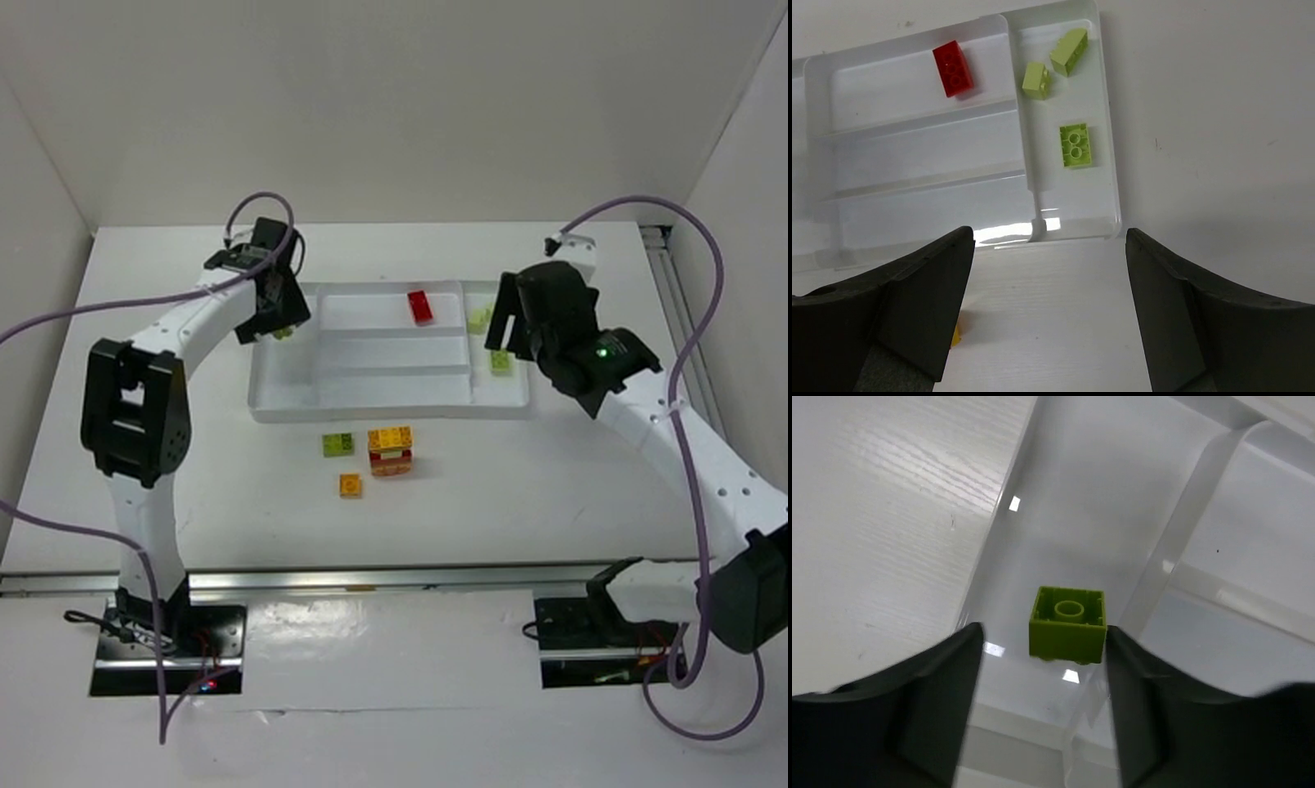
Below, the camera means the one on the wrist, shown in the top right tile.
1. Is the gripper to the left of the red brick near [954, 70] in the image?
no
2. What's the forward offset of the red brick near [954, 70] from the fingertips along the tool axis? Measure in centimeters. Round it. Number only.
28
